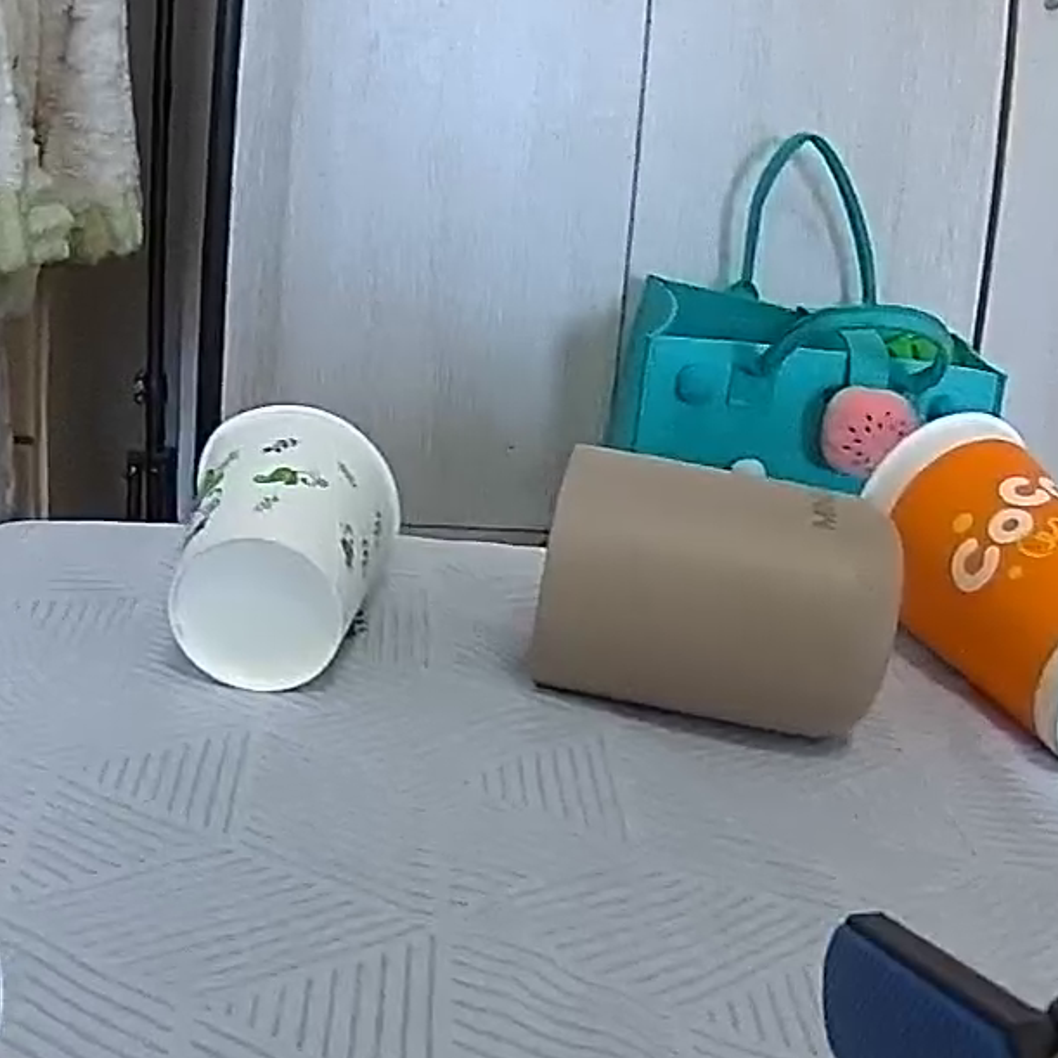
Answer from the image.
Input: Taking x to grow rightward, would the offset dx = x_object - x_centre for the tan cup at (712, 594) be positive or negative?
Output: positive
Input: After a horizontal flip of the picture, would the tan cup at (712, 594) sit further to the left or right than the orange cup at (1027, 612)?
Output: right
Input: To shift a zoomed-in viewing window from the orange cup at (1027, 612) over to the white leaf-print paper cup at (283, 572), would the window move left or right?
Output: left
